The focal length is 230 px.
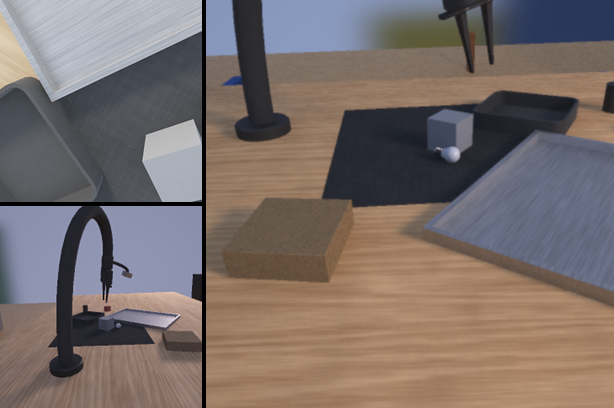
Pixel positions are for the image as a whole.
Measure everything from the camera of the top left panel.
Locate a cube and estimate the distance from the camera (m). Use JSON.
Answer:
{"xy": [180, 164], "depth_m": 0.184}

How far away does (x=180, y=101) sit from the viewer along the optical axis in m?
0.217

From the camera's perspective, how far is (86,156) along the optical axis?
0.815ft

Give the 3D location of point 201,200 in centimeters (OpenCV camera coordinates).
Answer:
(10.6, 10.6, 24.5)

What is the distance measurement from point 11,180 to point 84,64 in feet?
0.605

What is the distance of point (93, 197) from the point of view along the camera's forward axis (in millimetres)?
243

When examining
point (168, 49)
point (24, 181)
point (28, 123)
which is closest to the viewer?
point (168, 49)

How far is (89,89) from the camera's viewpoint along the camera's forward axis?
235mm

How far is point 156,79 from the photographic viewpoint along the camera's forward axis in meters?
0.215

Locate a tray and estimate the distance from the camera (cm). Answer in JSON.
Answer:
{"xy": [29, 149], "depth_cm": 27.5}

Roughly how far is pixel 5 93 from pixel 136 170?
164 mm

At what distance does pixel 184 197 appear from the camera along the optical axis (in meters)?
0.193

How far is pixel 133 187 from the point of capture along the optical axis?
26.1 centimetres

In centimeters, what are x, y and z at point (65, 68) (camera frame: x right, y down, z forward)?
(-3.5, -3.3, 23.1)

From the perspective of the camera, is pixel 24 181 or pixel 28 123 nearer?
pixel 28 123

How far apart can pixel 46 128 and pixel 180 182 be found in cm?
14.8

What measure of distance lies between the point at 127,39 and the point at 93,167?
138mm

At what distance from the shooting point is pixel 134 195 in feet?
0.866
